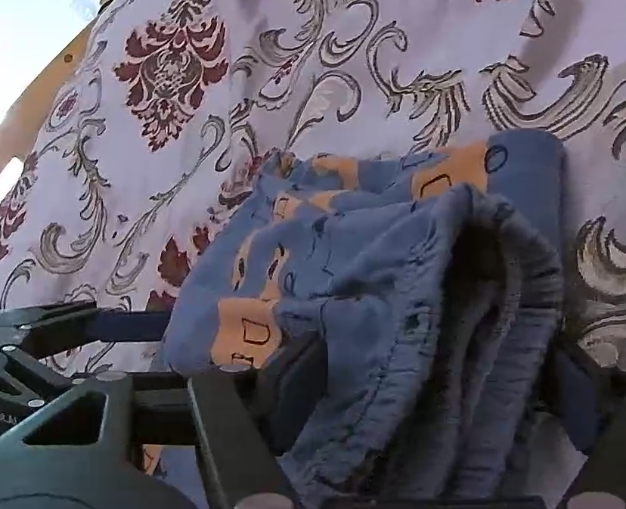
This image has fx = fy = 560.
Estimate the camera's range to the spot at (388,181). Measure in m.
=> 0.242
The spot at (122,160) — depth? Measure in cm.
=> 55.5
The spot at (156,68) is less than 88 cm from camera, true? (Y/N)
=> Y
